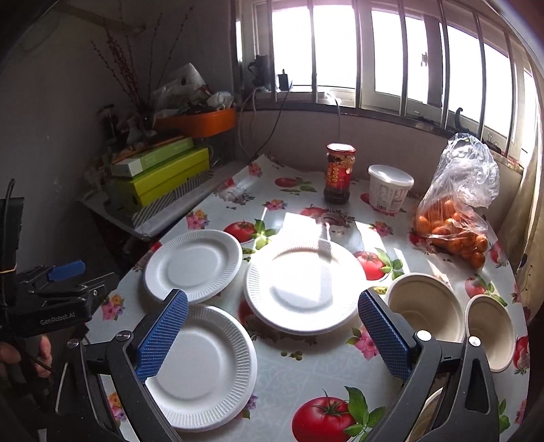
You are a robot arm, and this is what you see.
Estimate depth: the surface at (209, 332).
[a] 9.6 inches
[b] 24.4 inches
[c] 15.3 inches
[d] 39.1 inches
a
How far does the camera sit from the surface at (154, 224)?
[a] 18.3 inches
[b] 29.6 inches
a
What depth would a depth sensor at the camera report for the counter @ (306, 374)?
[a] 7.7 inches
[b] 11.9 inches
a
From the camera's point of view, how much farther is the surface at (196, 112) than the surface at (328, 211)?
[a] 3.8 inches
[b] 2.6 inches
a
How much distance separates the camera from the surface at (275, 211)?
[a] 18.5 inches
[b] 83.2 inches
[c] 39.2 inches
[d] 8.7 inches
a
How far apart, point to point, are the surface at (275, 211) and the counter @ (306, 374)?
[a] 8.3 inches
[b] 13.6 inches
b
